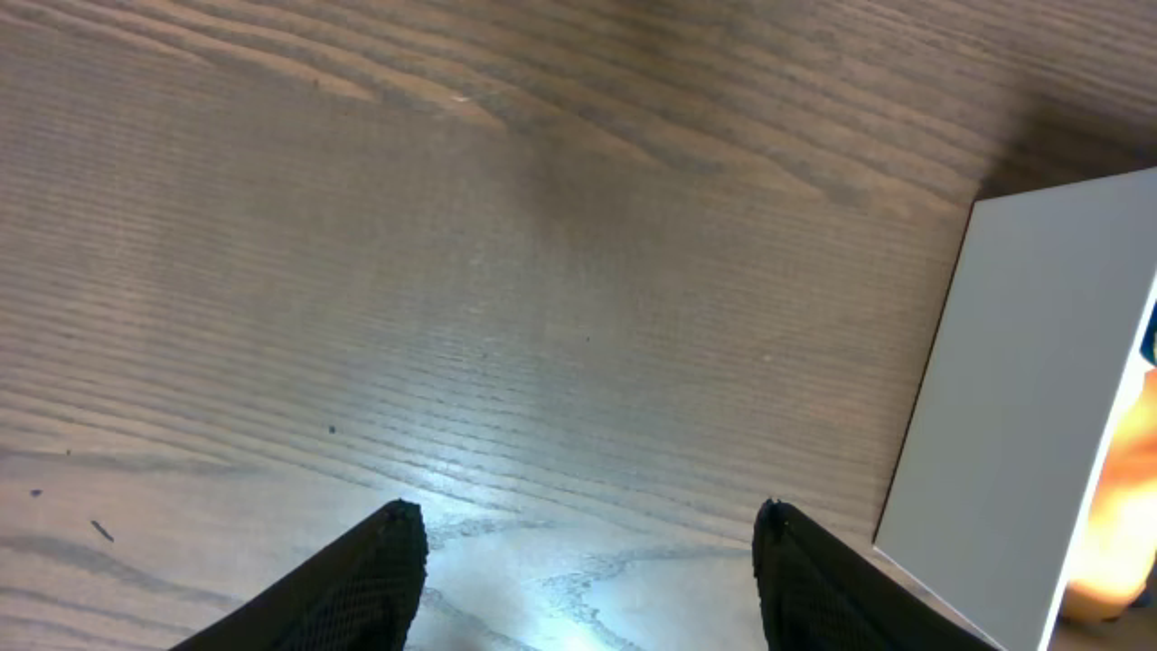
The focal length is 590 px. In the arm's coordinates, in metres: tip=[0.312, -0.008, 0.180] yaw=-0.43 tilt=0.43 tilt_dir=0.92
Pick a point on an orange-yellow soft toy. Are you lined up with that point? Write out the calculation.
Orange-yellow soft toy: at (1114, 550)
Where the gripper would land: (543, 381)
Error right in the image ~ 0.273 m
Error up in the image ~ -0.079 m
Image right, in the arm's axes = (cos(yaw), sin(yaw)) = (cos(-0.43), sin(-0.43)) = (0.909, -0.417)
Image up, in the arm's axes = (-sin(yaw), cos(yaw)) = (0.417, 0.909)
Move = error right * image right + error up * image up = 0.273 * (0.909, -0.417) + (-0.079) * (0.417, 0.909) = (0.215, -0.186) m
Goal = tip + move = (0.312, -0.008) + (0.215, -0.186) = (0.527, -0.194) m
Length of the move = sqrt(0.215**2 + (-0.186)**2) = 0.284 m
Lined up (within 0.02 m)? 0.284 >= 0.02, so no
